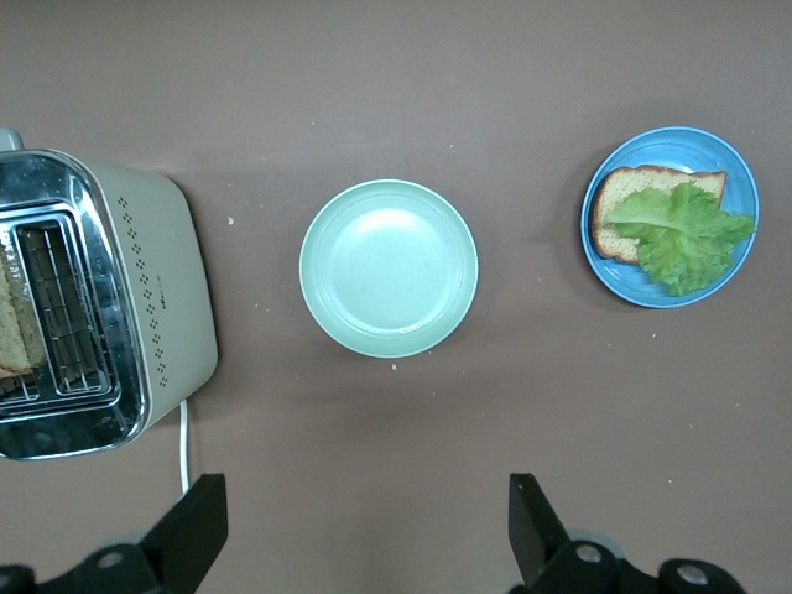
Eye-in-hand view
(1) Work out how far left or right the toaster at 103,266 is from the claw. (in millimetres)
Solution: left: 222 millimetres
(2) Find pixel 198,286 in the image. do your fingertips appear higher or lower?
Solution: lower
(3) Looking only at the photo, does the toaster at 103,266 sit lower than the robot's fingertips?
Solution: no
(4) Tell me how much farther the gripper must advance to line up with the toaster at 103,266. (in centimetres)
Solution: 21.5 centimetres
